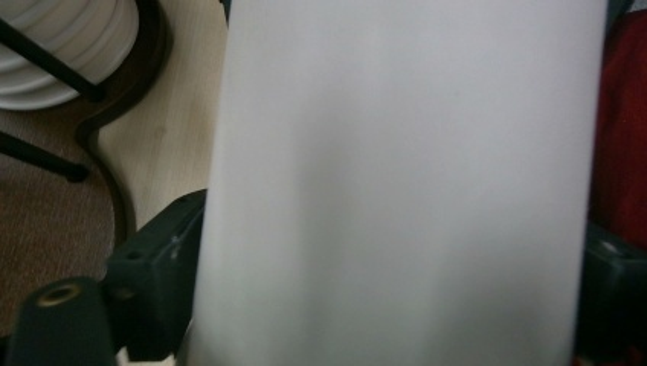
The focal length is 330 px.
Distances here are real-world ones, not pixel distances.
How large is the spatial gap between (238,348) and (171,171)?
0.388 feet

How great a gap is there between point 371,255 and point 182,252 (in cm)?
3.9

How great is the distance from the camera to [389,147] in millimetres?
56

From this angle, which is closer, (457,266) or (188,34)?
(457,266)

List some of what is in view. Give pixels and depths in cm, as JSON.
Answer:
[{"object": "cup", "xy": [397, 183], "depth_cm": 5.6}]

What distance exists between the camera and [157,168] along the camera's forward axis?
0.519 feet

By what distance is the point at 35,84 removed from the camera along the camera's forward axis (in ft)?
0.438

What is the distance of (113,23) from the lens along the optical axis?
0.142 m

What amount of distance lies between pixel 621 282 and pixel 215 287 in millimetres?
79

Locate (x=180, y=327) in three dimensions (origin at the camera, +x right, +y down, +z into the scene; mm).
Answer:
(-30, 30, 69)

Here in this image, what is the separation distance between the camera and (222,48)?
0.176m

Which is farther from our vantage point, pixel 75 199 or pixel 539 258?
pixel 75 199

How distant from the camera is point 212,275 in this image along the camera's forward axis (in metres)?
0.066

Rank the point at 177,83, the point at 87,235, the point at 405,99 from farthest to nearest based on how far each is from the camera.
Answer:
the point at 177,83, the point at 87,235, the point at 405,99

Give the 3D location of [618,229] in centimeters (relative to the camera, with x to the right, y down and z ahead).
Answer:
(14.7, 2.3, 16.4)

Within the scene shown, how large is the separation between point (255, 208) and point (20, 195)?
0.457 feet

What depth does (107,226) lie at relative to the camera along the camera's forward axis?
0.140m

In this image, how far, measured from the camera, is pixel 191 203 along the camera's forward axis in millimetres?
82
